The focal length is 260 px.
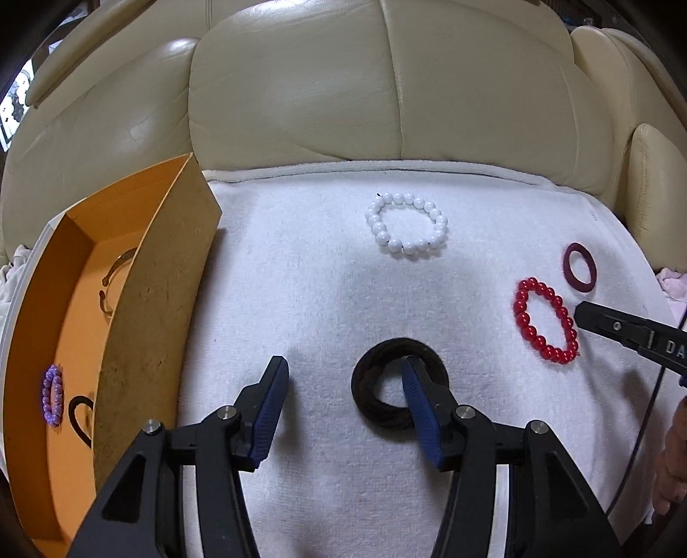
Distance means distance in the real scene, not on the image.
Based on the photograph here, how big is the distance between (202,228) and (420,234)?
15.4 centimetres

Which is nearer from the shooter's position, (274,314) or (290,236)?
(274,314)

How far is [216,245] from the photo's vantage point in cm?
18.5

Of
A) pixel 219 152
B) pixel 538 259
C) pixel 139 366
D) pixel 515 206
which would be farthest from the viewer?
pixel 219 152

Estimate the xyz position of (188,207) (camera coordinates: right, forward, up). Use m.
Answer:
(-0.098, 0.140, 0.055)

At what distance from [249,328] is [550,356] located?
18.5 centimetres

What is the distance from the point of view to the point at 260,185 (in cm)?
23.3

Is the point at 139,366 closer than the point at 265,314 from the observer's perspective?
Yes

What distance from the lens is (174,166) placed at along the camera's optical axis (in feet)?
0.47

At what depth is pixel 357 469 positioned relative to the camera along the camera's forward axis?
0.11 meters

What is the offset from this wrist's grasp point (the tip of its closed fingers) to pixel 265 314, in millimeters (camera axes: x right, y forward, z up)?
(-45, 20, 23)

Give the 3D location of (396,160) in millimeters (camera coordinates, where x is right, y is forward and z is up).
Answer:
(53, 238, 135)

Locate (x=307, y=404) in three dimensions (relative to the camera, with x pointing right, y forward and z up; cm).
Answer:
(-1.8, 12.2, -5.5)

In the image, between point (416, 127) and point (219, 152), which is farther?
point (219, 152)

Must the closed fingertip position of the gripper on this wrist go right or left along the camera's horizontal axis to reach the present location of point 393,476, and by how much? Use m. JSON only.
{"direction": "right", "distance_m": 0.024}

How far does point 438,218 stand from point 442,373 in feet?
0.39

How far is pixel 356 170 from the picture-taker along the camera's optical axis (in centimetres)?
23.6

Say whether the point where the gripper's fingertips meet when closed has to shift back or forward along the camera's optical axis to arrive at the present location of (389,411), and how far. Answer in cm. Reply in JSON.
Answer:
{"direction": "back", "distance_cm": 1.9}

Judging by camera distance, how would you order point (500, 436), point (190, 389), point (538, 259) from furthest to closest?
point (538, 259)
point (190, 389)
point (500, 436)

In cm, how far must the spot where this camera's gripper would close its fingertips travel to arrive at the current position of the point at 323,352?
1.3

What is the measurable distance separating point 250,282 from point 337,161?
0.16 metres

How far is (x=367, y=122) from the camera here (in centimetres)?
21.4

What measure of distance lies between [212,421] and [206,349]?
78mm

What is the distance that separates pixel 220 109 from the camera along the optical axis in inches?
8.58

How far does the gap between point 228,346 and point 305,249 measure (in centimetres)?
8.2

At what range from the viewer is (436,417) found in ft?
0.25

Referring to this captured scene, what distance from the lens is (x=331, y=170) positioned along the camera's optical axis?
238mm
